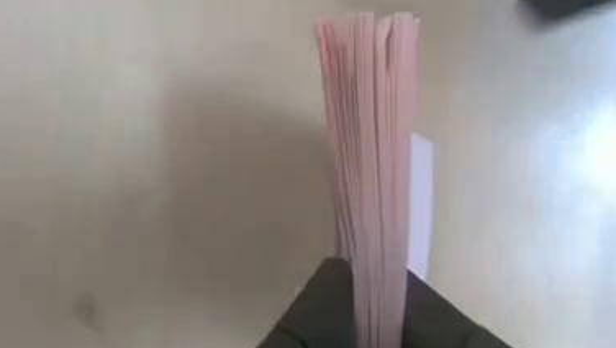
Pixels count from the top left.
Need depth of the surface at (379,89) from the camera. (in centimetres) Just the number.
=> 9.9
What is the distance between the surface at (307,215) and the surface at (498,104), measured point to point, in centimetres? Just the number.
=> 8.5
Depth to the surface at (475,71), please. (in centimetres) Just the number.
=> 18.1
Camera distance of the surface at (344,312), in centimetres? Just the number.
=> 7.7
